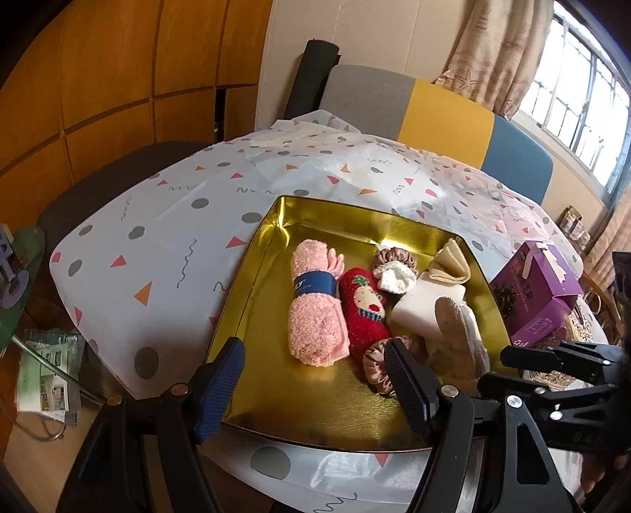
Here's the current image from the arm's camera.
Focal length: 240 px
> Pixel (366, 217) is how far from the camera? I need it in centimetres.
31.6 cm or so.
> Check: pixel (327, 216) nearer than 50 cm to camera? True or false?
True.
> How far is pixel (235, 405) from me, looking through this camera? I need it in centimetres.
16.7 cm.
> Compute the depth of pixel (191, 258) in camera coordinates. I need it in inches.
About 10.6 in from the camera.
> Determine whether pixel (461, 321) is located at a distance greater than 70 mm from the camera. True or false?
True.
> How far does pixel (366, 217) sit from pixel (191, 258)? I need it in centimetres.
Somewhere around 23.2 cm.
